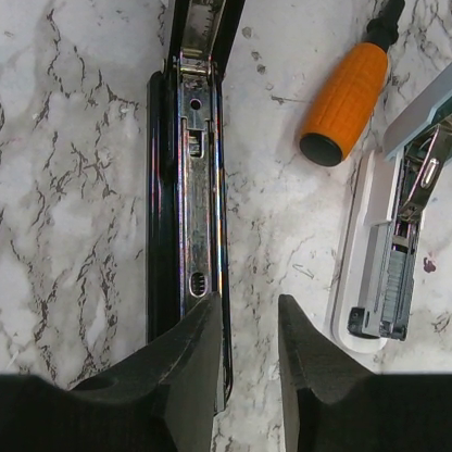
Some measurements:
Q: What distance separates the orange-handled screwdriver seen at (341, 112) from the camera, in centimeters?
A: approximately 19.2 cm
Q: Estimate the left/right move needed to align the gripper with the orange-handled screwdriver seen at (341, 112). Use centimeters.
A: right 4.0 cm
